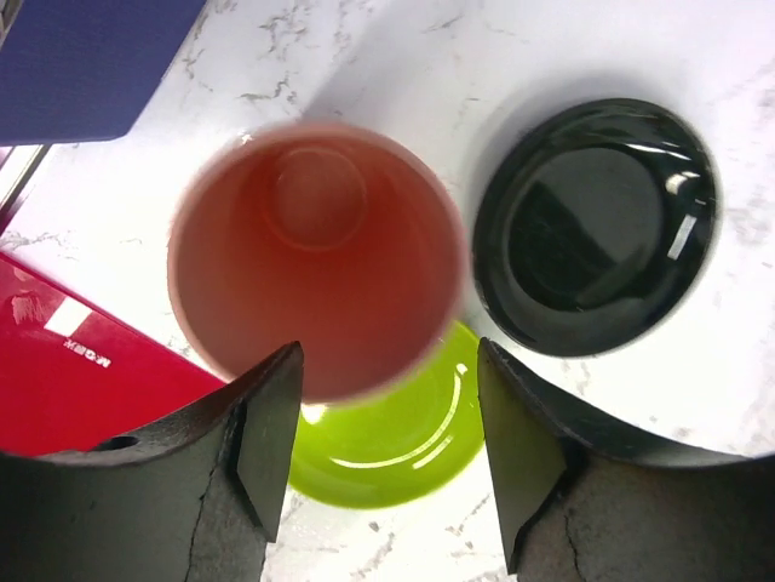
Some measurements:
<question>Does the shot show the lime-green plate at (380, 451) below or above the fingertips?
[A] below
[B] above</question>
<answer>A</answer>
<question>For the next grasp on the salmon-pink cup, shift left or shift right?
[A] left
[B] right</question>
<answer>A</answer>
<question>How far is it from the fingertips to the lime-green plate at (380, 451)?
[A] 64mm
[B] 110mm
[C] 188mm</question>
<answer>C</answer>
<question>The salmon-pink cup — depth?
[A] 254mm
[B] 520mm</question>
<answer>A</answer>
